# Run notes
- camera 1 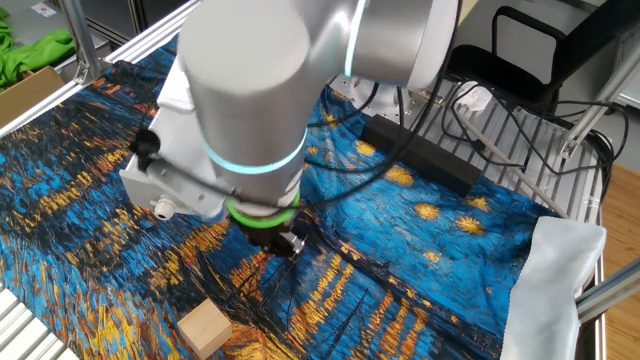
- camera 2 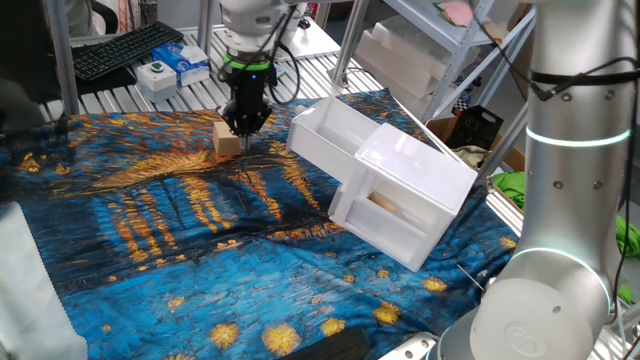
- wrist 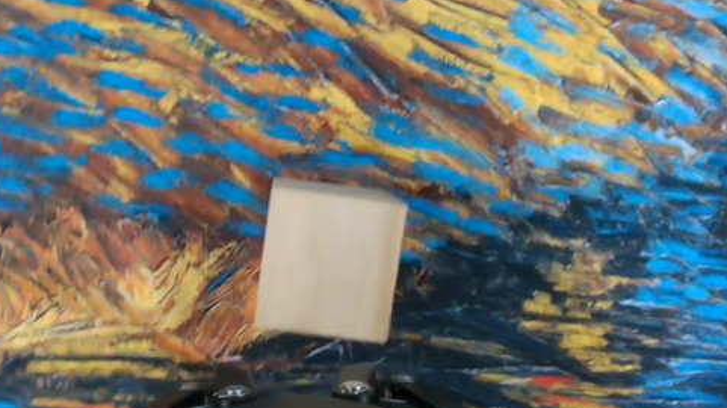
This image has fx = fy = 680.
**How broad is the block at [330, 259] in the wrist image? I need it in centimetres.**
around 6.0 cm

